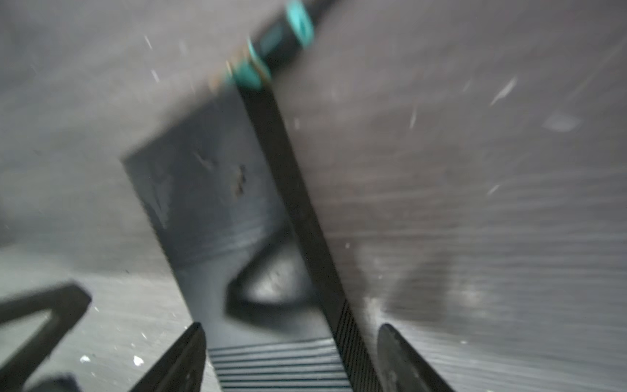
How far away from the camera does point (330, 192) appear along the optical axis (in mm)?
104

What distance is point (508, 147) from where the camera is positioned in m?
0.084

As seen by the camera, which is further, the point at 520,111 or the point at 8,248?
the point at 8,248

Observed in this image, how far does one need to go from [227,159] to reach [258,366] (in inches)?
3.18

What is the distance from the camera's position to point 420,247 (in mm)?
99

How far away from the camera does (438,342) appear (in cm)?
10.5

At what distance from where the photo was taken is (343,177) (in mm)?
101

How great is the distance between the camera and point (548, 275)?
0.089 m

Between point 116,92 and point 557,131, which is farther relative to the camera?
point 116,92

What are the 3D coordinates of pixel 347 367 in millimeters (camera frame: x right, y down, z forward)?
(12, 60, 93)

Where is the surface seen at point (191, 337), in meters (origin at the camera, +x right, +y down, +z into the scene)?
(-0.042, 0.046, 0.081)

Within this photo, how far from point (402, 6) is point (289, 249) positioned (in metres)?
0.085

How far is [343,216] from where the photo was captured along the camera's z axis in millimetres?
105

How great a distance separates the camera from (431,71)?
0.085 m

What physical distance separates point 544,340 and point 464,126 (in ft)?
0.250

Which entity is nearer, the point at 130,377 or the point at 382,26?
the point at 382,26

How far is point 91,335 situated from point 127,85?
195mm

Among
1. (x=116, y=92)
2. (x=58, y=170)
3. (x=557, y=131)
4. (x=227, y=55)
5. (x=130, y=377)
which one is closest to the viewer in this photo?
(x=557, y=131)

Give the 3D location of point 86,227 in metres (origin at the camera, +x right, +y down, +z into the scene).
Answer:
(-0.160, 0.021, 0.158)

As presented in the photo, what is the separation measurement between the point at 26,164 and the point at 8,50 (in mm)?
72

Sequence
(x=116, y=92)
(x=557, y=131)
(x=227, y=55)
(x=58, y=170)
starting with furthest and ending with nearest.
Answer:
(x=58, y=170) > (x=116, y=92) > (x=227, y=55) > (x=557, y=131)

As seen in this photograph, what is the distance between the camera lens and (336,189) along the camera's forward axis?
0.103 m

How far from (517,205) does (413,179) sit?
32 millimetres
